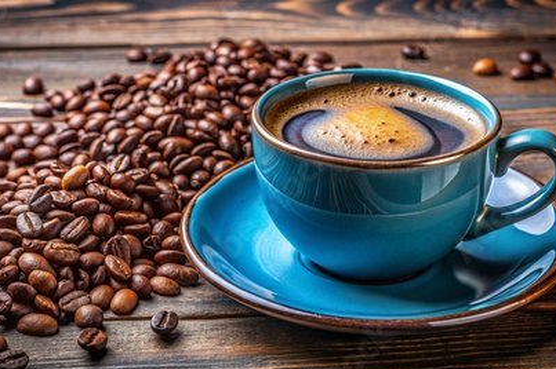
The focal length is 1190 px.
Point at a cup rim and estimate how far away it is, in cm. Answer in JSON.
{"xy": [381, 164], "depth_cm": 39.4}
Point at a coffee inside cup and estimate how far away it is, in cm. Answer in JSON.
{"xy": [374, 121], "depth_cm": 44.2}
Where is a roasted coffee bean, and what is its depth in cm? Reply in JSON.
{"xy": [178, 273], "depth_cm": 45.5}
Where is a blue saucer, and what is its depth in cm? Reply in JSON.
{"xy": [381, 307], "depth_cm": 41.0}
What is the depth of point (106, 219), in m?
0.470
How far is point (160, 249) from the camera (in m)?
0.473
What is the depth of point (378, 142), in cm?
42.7
